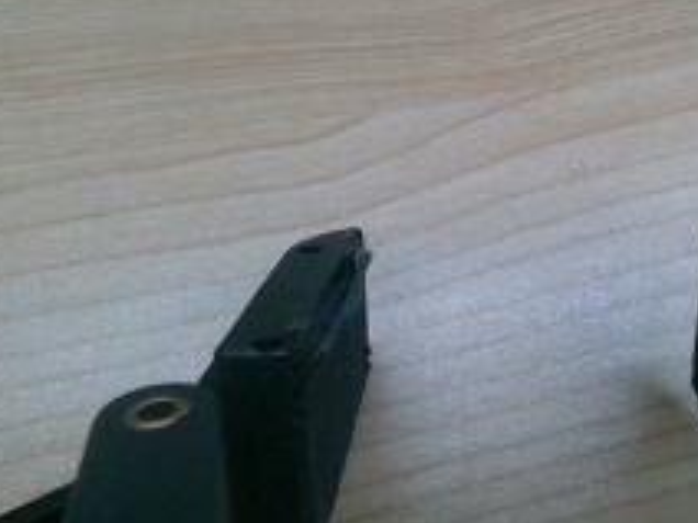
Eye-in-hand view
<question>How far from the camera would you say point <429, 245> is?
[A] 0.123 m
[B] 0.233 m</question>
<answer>[A] 0.123 m</answer>
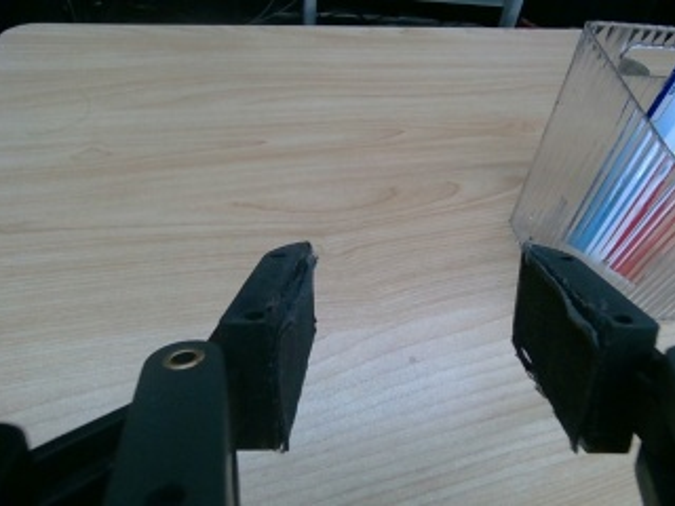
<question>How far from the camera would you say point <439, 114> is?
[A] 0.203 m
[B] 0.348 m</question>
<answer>[B] 0.348 m</answer>
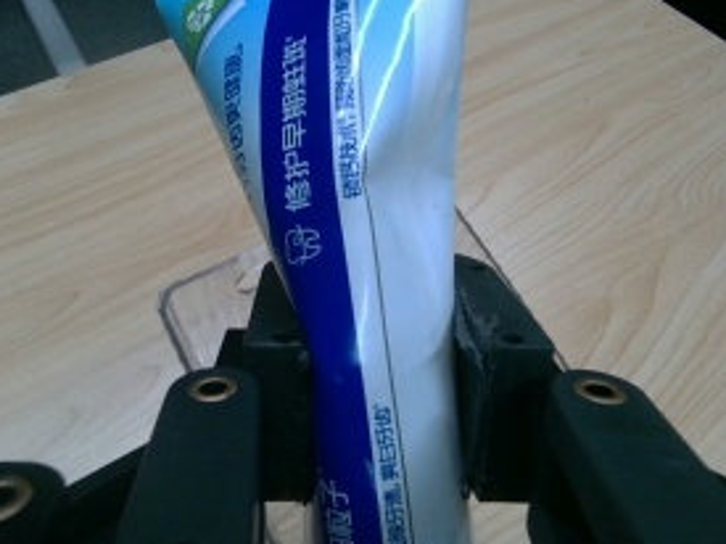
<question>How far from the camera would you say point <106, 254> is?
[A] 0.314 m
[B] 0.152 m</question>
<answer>[A] 0.314 m</answer>
